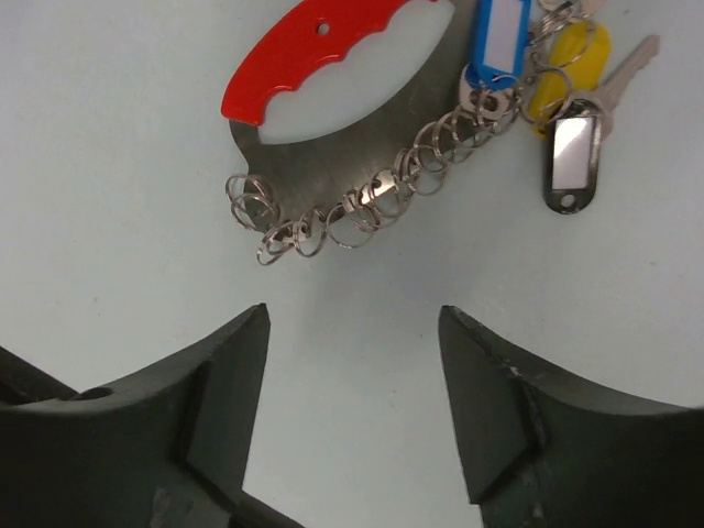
The blue tag at (497,59) and the yellow tag at (585,72) differ in distance from the gripper's fingertips, and the farther object is the yellow tag.
Relative to the silver key at (607,96), the yellow tag at (585,72) is, in the camera's directions, 1.0 centimeters left, 1.0 centimeters up and 0.1 centimeters back.
Since the red curved grip won't move, the yellow tag at (585,72) must go to the left in the image to meet it.
